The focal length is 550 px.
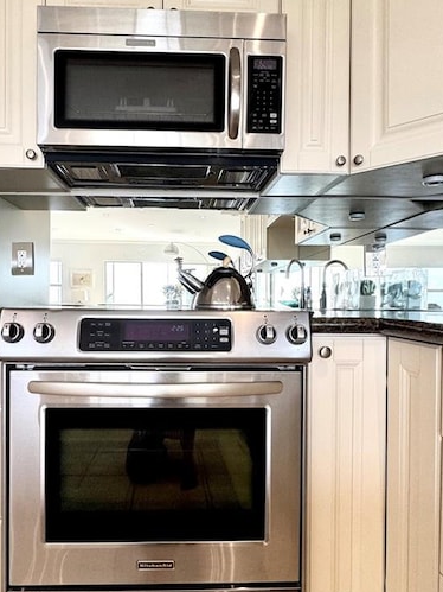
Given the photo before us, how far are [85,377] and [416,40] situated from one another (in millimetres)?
1298

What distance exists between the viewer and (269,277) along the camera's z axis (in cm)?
220

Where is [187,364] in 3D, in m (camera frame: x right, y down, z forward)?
(-0.08, 0.17, 1.34)

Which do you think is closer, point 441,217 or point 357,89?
point 357,89

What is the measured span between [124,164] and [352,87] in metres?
0.75

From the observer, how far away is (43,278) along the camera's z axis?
2.07 m

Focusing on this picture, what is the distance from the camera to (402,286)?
2170 millimetres

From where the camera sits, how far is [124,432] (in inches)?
52.8

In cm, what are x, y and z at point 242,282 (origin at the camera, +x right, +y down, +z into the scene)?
(6, -4, 157)

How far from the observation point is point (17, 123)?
1702mm

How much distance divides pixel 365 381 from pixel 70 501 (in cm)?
81

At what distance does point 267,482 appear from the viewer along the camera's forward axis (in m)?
1.37

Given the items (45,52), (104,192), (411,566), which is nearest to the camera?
(411,566)

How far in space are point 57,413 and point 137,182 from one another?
946 millimetres

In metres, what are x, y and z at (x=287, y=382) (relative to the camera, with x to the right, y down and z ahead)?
(0.16, 0.21, 1.38)

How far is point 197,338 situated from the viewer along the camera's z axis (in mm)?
1330

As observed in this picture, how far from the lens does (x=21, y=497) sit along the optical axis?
1306 millimetres

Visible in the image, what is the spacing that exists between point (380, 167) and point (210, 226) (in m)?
0.67

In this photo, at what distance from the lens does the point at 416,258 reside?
2.17m

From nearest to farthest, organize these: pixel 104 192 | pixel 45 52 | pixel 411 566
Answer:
1. pixel 411 566
2. pixel 45 52
3. pixel 104 192

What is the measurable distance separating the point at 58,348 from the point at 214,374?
1.26 ft

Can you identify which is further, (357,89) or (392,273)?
(392,273)
